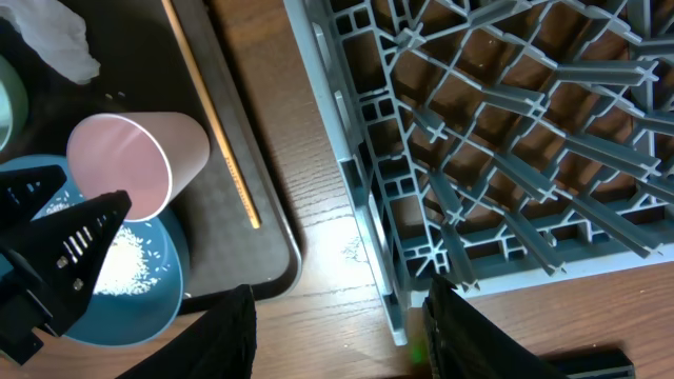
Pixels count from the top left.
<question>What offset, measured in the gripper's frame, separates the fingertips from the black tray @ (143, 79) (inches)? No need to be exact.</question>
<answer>Should be 7in left, 1in up and 9in forward.</answer>
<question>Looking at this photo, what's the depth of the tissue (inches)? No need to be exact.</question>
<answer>The camera is 11in from the tissue.</answer>
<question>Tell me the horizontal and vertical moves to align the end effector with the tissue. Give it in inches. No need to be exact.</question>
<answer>Shift 9in left and 3in up.</answer>
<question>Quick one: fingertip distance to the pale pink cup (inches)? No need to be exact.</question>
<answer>I'd put it at 8in.</answer>
